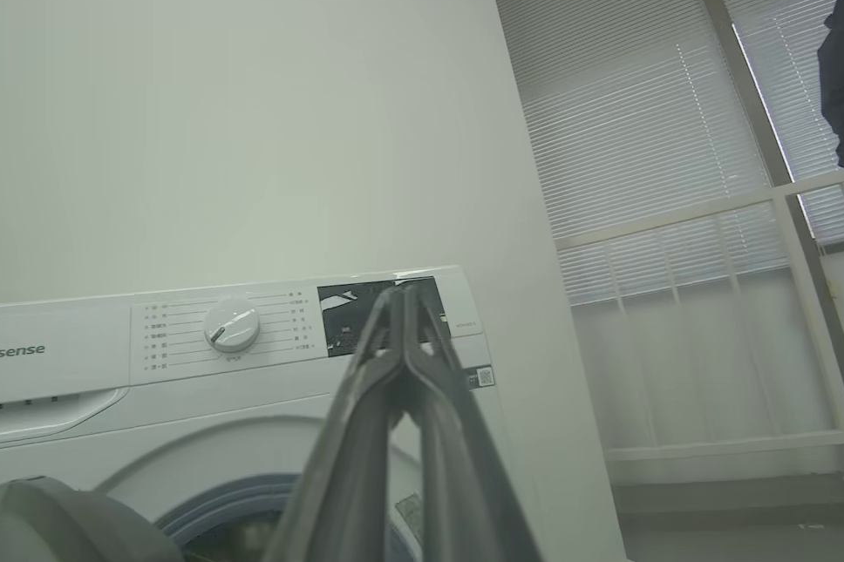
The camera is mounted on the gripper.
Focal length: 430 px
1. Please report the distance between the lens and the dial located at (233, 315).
I'd say 0.443 metres.
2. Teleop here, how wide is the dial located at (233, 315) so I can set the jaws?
Around 0.056 metres across.
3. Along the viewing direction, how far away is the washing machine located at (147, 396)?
That's 0.407 metres.
